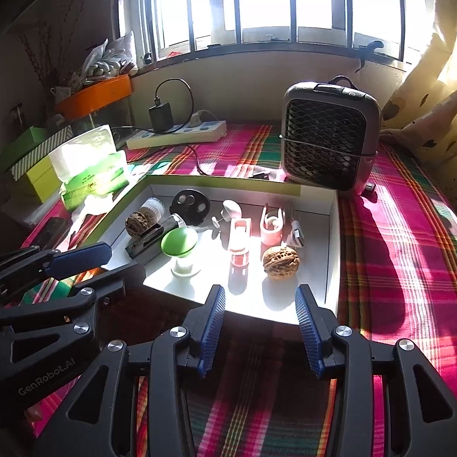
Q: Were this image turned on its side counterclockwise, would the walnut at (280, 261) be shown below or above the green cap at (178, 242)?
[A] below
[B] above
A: B
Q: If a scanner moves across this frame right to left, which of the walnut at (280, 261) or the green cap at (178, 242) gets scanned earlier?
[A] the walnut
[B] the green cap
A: A
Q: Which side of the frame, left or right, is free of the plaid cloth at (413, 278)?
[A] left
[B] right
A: A
